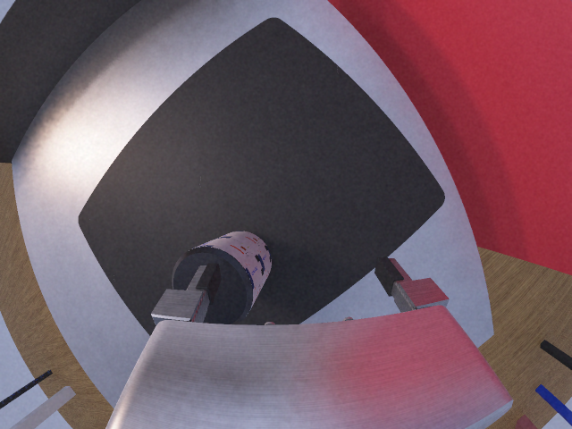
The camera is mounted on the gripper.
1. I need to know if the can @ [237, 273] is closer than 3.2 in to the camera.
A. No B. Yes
A
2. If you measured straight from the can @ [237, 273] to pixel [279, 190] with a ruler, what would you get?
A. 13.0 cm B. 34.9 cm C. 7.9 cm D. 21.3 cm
A
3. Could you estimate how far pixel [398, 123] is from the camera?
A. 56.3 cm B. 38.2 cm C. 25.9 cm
C
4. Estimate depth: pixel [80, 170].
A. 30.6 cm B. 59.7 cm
A
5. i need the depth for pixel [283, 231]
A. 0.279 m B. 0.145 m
A
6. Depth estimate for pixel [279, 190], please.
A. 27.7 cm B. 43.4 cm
A
